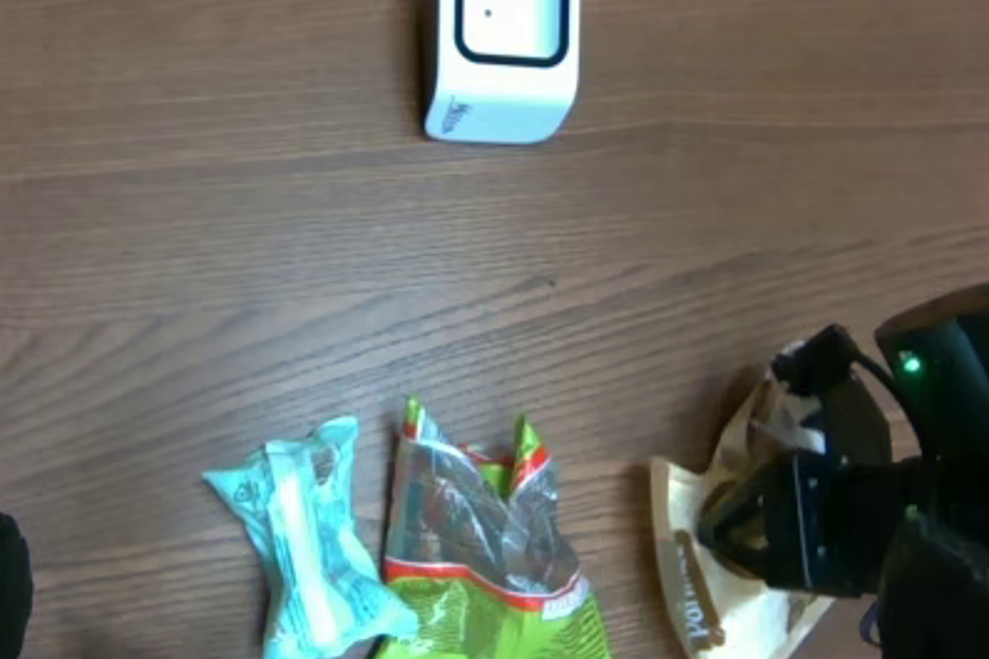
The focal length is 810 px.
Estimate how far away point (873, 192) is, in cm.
61.3
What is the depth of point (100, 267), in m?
0.460
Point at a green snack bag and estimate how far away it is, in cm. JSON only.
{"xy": [503, 657], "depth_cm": 42.9}
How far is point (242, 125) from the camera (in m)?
0.504
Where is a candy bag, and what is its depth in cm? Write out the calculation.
Position in the image: (287, 488)
Edges: (276, 440), (340, 652)
Size in the image = sqrt((340 - 276)**2 + (652 - 440)**2) = 221 px
Physical size ~ 11.1 cm
Depth = focal length * physical size / size in the image = 810 * 11.1 / 221 = 40.7 cm
